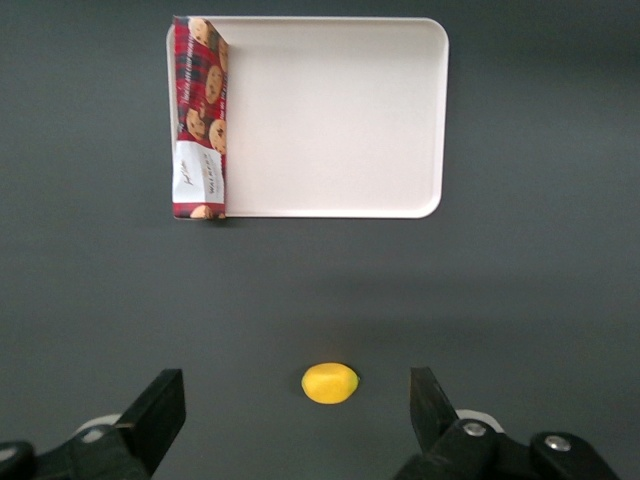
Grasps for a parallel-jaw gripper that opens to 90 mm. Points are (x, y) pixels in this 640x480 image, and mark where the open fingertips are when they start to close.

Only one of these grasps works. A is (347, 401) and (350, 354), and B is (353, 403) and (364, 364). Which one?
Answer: A

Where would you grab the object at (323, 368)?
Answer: [[329, 352], [329, 404]]

